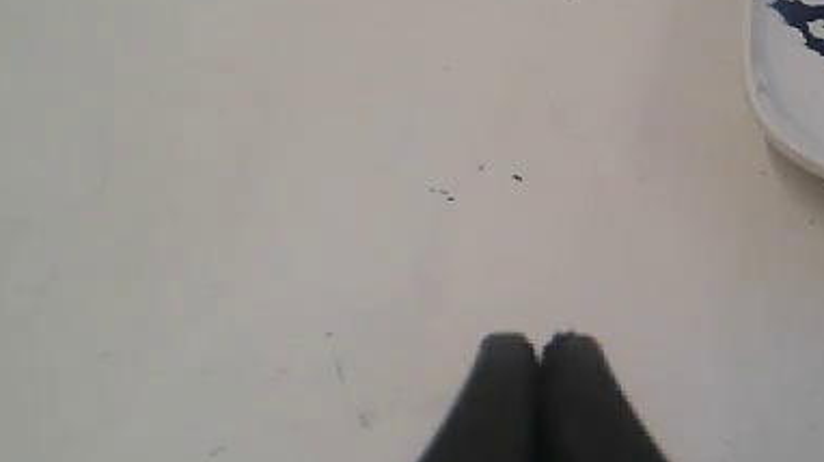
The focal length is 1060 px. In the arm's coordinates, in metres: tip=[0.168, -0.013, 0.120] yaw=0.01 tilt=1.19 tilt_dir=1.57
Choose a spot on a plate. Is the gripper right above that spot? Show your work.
Plate: at (803, 100)
Where the gripper would land: below the image
Error right in the image: about 0.090 m
Error up in the image: about 0.188 m
Image right, in the arm's axes = (cos(yaw), sin(yaw)) = (cos(0.01), sin(0.01)) = (1.000, 0.010)
Image up, in the arm's axes = (-sin(yaw), cos(yaw)) = (-0.010, 1.000)
Move = error right * image right + error up * image up = 0.090 * (1.000, 0.010) + 0.188 * (-0.010, 1.000) = (0.088, 0.189) m
New position = tip + move = (0.168, -0.013) + (0.088, 0.189) = (0.256, 0.176) m
Distance to move = sqrt(0.088^2 + 0.189^2) = 0.208 m
Lined up (within 0.02 m)? 0.208 >= 0.02, so no
